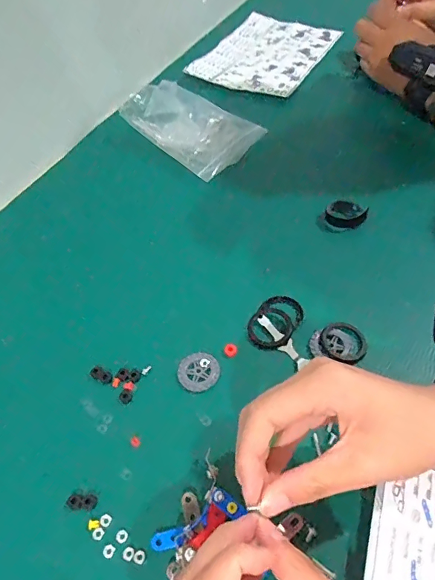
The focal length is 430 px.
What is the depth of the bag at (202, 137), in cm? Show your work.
Opposite edges: (142, 88), (240, 159)
Physical span ≈ 14.8 cm
Span in the image = √((240 − 142)² + (159 − 88)²) = 121 px
Depth = focal length × physical span ÷ span in the image = 430 × 14.8 ÷ 121 = 52.6 cm
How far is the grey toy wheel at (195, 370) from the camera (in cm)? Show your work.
Opposite edges: (176, 372), (220, 372)
Physical span ≈ 3.6 cm
Span in the image = 220 − 176 = 44 px
Depth = focal length × physical span ÷ span in the image = 430 × 3.6 ÷ 44 = 35.2 cm
